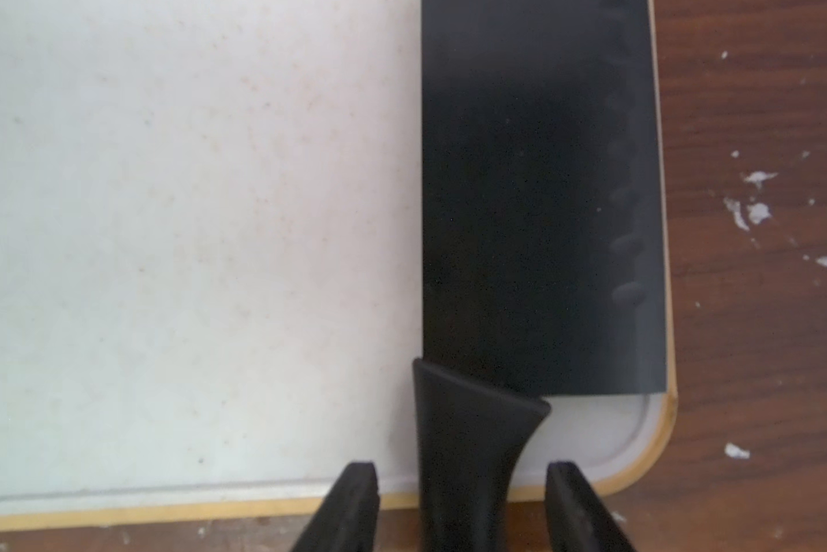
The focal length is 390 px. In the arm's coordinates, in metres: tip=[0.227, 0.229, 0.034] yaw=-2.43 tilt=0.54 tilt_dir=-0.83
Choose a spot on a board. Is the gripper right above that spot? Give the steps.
Board: at (147, 171)
Going straight down, the gripper lands at: (445, 471)
Offset right in the image ~ -0.090 m
Offset up in the image ~ 0.073 m
Image right, in the arm's axes = (cos(yaw), sin(yaw)) = (cos(-2.43), sin(-2.43)) = (-0.757, -0.653)
Image up, in the arm's axes = (-sin(yaw), cos(yaw)) = (0.653, -0.757)
Move = offset right * image right + offset up * image up = -0.090 * (-0.757, -0.653) + 0.073 * (0.653, -0.757) = (0.116, 0.004) m
New position = tip + move = (0.227, 0.229) + (0.116, 0.004) = (0.343, 0.233) m
Length of the move = sqrt(0.116**2 + 0.004**2) = 0.116 m
Lined up (within 0.02 m)? 0.116 >= 0.02, so no
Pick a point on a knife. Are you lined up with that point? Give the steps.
Knife: at (531, 154)
Going straight down, the gripper lands at: (445, 471)
Offset right in the image ~ 0.023 m
Offset up in the image ~ 0.077 m
Image right, in the arm's axes = (cos(yaw), sin(yaw)) = (cos(-2.43), sin(-2.43)) = (-0.757, -0.653)
Image up, in the arm's axes = (-sin(yaw), cos(yaw)) = (0.653, -0.757)
Move = offset right * image right + offset up * image up = 0.023 * (-0.757, -0.653) + 0.077 * (0.653, -0.757) = (0.033, -0.073) m
New position = tip + move = (0.227, 0.229) + (0.033, -0.073) = (0.260, 0.156) m
Length of the move = sqrt(0.033**2 + (-0.073)**2) = 0.080 m
Lined up (within 0.02 m)? 0.080 >= 0.02, so no
